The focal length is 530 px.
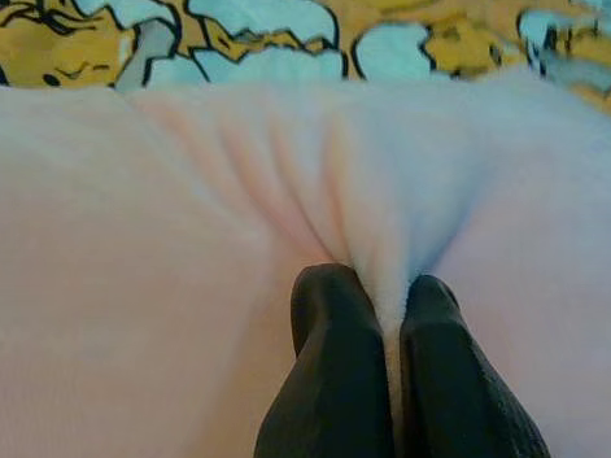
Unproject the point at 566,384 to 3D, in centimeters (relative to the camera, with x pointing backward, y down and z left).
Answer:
(-9.4, 2.9, -4.8)

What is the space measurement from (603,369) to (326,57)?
405mm

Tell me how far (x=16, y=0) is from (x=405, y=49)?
31.9 cm

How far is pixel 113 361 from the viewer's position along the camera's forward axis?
0.099 m

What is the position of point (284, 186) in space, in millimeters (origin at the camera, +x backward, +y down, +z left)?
(-122, -10, 5)

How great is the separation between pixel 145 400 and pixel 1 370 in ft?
0.089

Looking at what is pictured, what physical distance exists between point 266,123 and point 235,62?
12.42 inches

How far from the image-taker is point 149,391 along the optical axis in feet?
0.310

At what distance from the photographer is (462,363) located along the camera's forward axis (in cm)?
6.8

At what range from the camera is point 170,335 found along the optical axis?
0.343 feet

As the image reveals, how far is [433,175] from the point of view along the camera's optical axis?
4.80 inches

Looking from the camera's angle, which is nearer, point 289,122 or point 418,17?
point 289,122

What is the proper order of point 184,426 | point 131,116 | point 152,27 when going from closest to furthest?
1. point 184,426
2. point 131,116
3. point 152,27

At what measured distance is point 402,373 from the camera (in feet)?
0.233

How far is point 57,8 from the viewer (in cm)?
43.3

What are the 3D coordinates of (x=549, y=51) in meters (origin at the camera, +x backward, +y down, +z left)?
(-0.535, -0.182, -0.249)

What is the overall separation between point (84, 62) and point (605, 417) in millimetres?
402

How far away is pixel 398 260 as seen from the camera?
0.092 meters

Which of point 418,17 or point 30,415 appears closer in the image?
point 30,415

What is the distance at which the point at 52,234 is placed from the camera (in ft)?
0.394

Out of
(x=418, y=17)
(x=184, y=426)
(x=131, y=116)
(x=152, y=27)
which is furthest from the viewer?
(x=418, y=17)

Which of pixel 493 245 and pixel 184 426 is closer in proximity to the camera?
pixel 184 426

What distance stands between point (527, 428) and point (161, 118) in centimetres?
11.8
